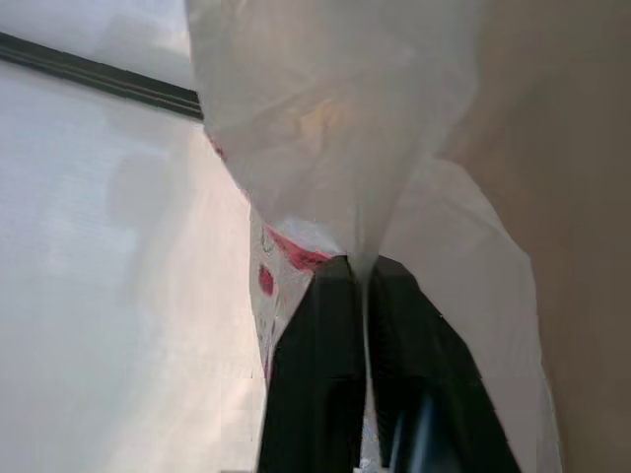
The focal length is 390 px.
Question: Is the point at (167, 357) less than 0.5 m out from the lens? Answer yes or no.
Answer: No

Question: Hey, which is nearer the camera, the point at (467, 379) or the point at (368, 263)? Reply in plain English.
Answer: That would be the point at (467, 379).

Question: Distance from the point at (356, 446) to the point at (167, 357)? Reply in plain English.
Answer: Estimated: 0.765 m.

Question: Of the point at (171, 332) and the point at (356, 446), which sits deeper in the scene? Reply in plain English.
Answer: That's the point at (171, 332).

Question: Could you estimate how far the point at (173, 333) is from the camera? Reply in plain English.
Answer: I'd estimate 0.747 m.

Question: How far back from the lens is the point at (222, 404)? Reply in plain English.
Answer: That's 0.740 m.

